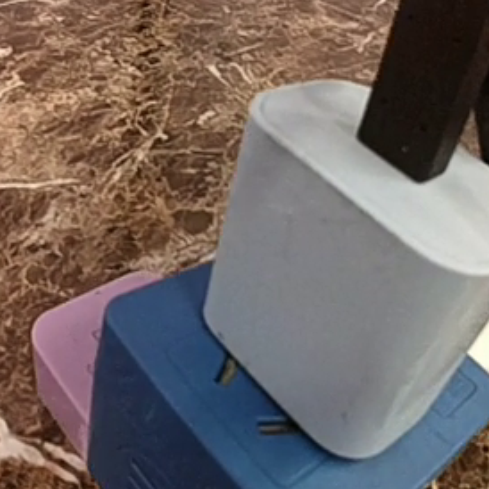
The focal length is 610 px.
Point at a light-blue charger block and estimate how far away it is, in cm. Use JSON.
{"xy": [345, 277], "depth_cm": 7.8}
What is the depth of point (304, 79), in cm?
37.5
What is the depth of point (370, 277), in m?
0.075
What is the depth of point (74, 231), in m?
0.237
